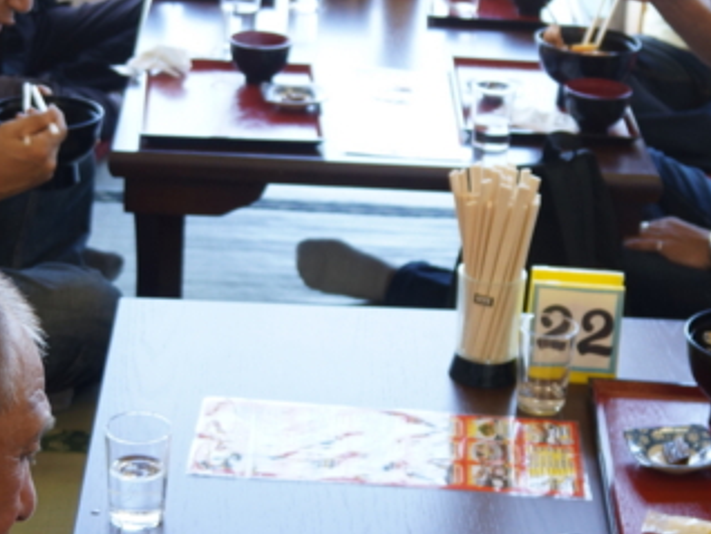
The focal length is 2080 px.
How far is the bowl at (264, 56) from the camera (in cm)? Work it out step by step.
Opposite edges: (230, 50), (290, 50)
Actual size ≈ 9.5 cm
Size in pixels = 290 - 230 = 60 px
Depth = focal length * actual size / size in pixels = 2080 * 9.5 / 60 = 329.3 cm
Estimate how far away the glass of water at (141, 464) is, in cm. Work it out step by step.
Opposite edges: (137, 412), (137, 530)
Actual size ≈ 10.9 cm
Size in pixels = 530 - 412 = 118 px
Depth = focal length * actual size / size in pixels = 2080 * 10.9 / 118 = 192.1 cm
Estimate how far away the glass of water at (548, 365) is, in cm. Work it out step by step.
Opposite edges: (533, 313), (523, 415)
Actual size ≈ 11.2 cm
Size in pixels = sqrt((533 - 523)^2 + (415 - 313)^2) = 102 px
Depth = focal length * actual size / size in pixels = 2080 * 11.2 / 102 = 228.4 cm
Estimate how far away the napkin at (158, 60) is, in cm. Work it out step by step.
Opposite edges: (116, 68), (190, 70)
Actual size ≈ 11.6 cm
Size in pixels = sqrt((190 - 116)^2 + (70 - 68)^2) = 74 px
Depth = focal length * actual size / size in pixels = 2080 * 11.6 / 74 = 326.1 cm
